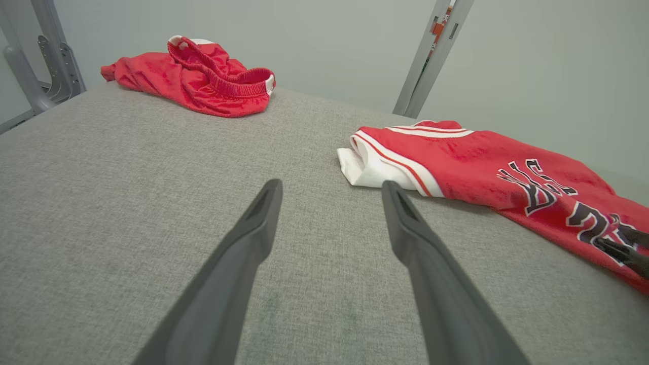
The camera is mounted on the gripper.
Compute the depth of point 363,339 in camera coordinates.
14.4 cm

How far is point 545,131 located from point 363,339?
86.1 cm

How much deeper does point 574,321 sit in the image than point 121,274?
3.1 cm

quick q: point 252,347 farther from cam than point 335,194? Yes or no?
no

